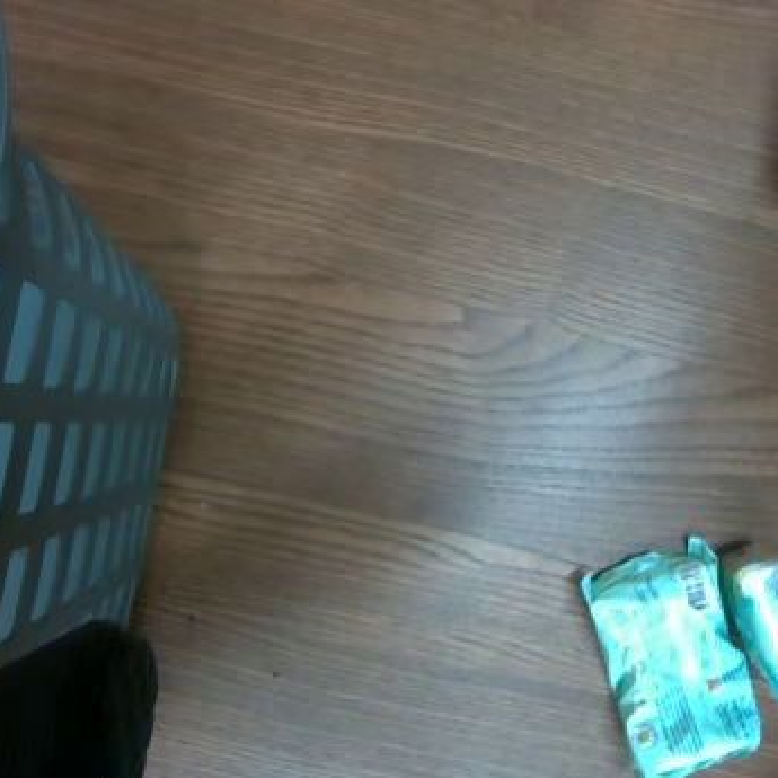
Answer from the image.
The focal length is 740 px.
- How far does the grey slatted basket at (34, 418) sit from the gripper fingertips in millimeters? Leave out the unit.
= 166
